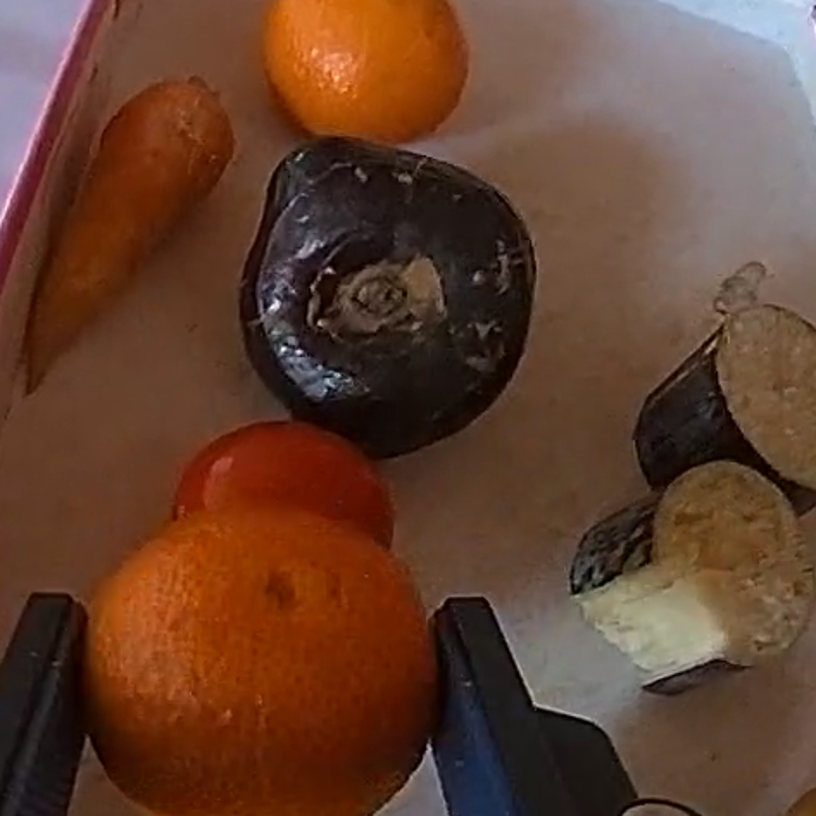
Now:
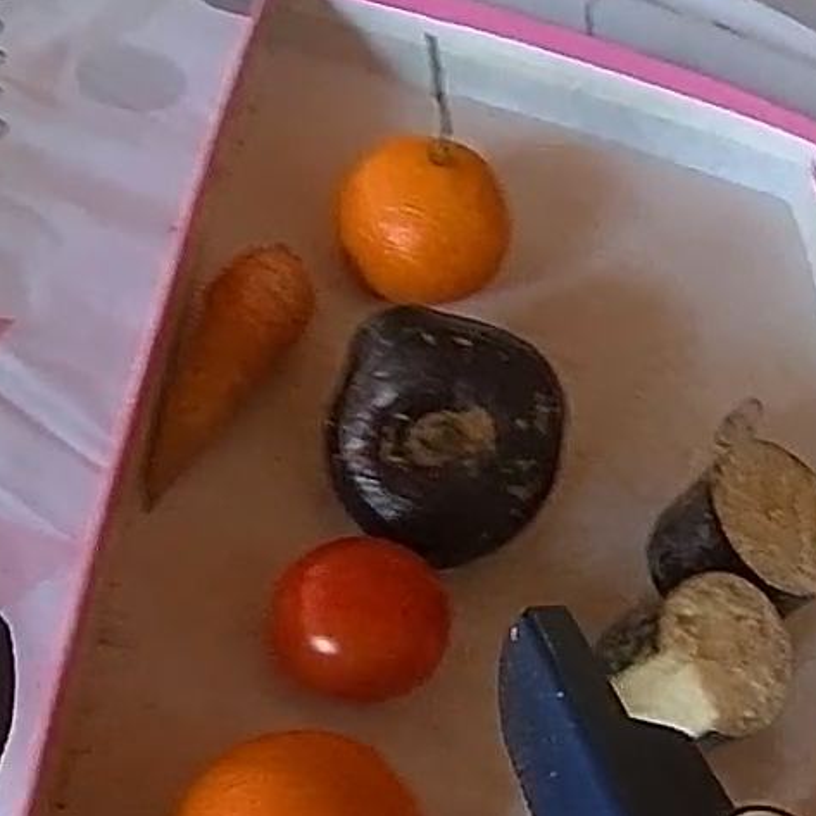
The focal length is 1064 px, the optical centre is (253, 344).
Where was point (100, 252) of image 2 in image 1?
out of view
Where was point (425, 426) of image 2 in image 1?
[359, 283]
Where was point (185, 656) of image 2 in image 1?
[69, 570]
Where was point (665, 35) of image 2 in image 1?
out of view
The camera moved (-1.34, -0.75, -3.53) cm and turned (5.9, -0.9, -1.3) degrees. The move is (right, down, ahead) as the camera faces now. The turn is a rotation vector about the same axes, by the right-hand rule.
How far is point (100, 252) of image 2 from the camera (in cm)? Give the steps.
Match in image 1: out of view, so can't triangulate
Estimated depth ~ 24.6 cm
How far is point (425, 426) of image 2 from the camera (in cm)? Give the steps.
Match in image 1: (359, 283)
Lens distortion: small
Corrected for the turn = (359, 283) rotated by (-5.9, 0.9, 1.3) degrees = (376, 395)
Disparity in x = 376 - 425 = -49 px
Pixels from centre = 376 - 253 = 123 px
Depth = (focal length * move right - pixels from centre * move ahead) / disparity = (1064 * (-1.34) - 123 * (-3.53)) / (-49) = (-1425.76 - (-434.19)) / (-49) = -991.57 / (-49) = 20.2 cm
